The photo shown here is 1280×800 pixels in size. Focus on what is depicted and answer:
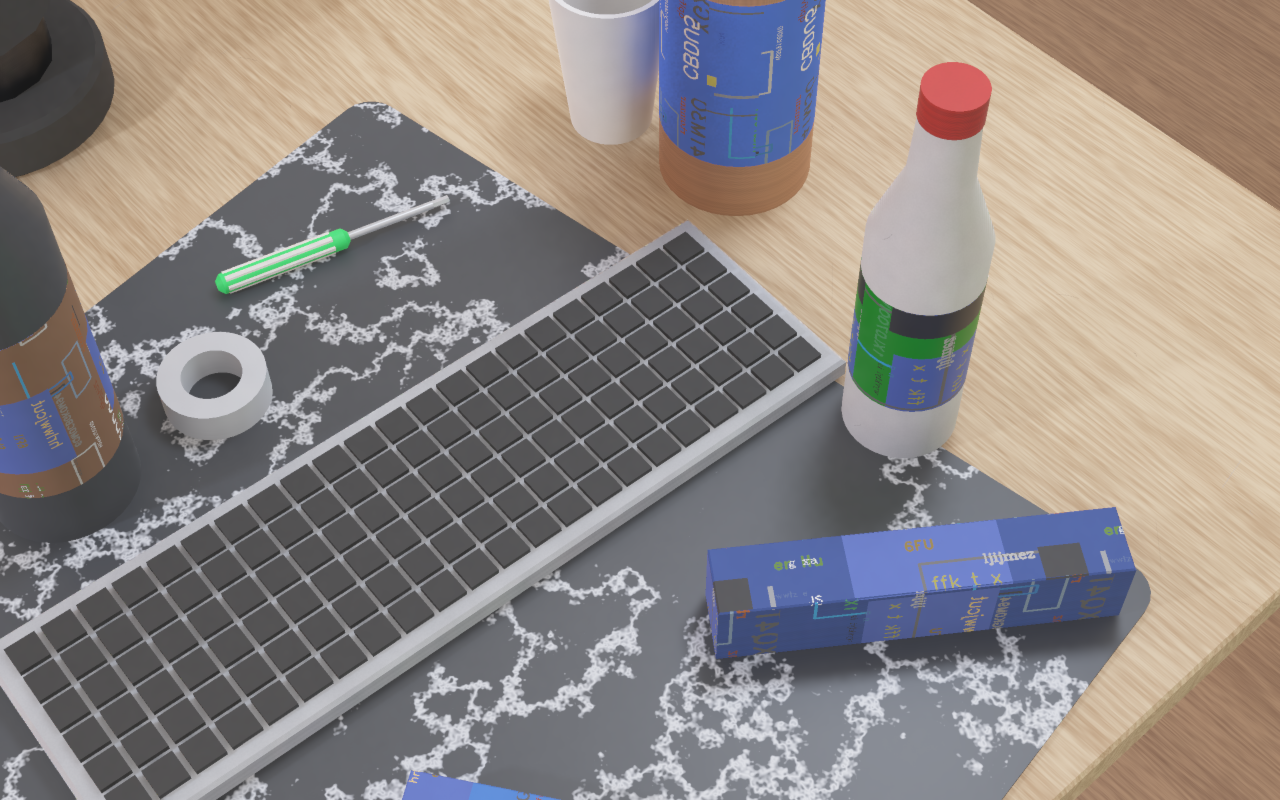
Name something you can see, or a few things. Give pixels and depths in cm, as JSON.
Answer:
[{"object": "keyboard", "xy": [407, 527], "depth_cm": 91.3}, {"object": "bottle", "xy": [923, 276], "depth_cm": 84.5}]

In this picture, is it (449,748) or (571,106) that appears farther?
(571,106)

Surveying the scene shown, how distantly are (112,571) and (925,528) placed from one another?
391 mm

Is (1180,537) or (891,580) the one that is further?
(1180,537)

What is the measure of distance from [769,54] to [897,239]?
0.169 m

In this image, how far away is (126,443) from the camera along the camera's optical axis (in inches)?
36.50

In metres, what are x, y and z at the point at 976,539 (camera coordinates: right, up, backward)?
(0.158, -0.066, -0.877)

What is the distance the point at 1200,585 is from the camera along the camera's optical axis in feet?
2.996

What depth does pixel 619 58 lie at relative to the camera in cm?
103.2

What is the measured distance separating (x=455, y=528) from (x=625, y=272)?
18.4 cm

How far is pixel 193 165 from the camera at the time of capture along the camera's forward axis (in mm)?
1088

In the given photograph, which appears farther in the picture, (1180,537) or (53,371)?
(1180,537)

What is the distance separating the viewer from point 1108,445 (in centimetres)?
96.4

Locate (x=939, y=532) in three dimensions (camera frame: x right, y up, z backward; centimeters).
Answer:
(14.1, -6.2, -87.9)

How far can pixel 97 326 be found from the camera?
101.3 centimetres

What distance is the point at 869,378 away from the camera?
36.18 inches

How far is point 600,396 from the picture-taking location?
0.961m

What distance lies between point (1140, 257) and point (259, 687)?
532mm
